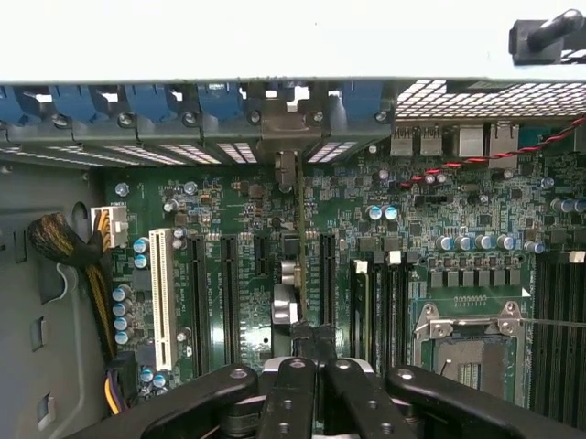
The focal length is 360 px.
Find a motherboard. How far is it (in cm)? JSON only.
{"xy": [419, 272], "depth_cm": 23.2}
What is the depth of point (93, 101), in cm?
10.2
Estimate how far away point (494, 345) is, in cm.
23.7
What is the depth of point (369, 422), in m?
0.08
